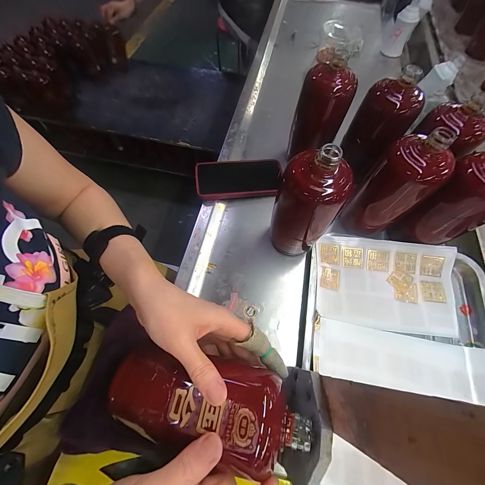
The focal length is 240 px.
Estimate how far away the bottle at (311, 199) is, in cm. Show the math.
Edges: (330, 143), (290, 255)
Physical size ~ 16.8 cm
Size in pixels = sqrt((330 - 290)**2 + (255 - 143)**2) = 119 px
Distance = focal length * physical size / size in pixels = 240 * 16.8 / 119 = 33.9 cm
